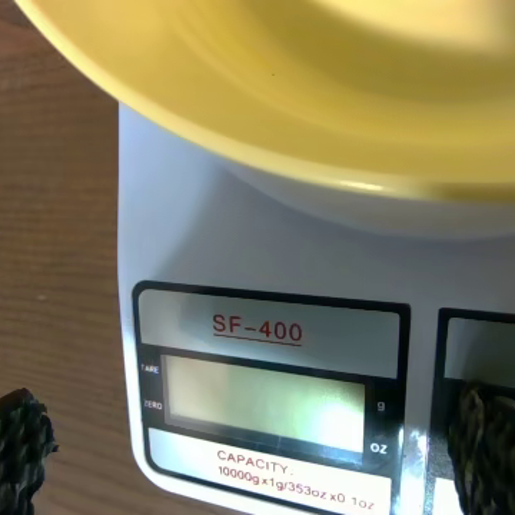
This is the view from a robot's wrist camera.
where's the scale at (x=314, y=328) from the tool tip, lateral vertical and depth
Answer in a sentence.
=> The move is 1.5 centimetres right, 1.2 centimetres up and 1.6 centimetres forward.
